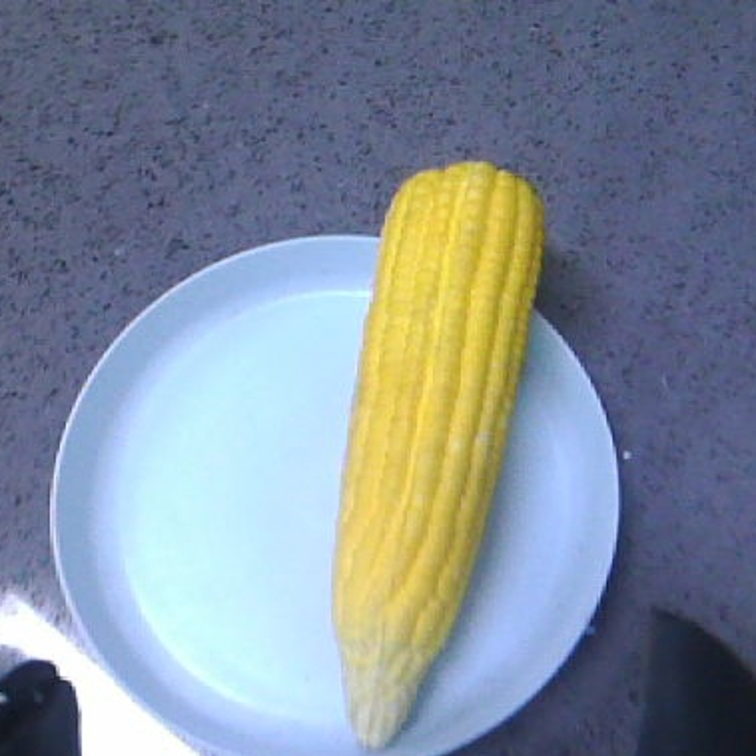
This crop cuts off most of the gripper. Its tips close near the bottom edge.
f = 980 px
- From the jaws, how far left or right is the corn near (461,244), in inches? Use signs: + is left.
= -1
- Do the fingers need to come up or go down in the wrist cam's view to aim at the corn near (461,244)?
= up
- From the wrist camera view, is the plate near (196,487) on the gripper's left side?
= Yes
